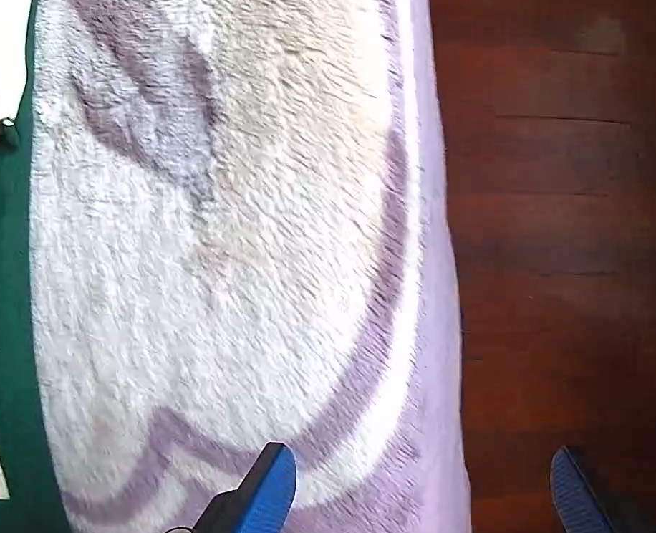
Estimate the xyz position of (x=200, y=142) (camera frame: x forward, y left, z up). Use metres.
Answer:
(0.171, 0.053, 0.050)

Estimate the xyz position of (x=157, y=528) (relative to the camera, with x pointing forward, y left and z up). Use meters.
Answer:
(0.191, 0.097, -0.129)

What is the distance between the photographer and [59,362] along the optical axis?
190 mm

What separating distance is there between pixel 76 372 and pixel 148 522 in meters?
0.085

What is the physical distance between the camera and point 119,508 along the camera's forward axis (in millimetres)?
195

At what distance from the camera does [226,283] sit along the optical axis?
172 mm

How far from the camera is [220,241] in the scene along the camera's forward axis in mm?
171

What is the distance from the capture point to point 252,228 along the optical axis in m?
0.167

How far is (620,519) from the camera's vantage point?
6.2 cm

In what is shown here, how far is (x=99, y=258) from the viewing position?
0.184 m

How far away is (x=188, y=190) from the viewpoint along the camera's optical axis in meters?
0.174

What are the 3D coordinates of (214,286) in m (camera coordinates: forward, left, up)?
(0.173, 0.045, -0.007)

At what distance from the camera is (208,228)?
172mm
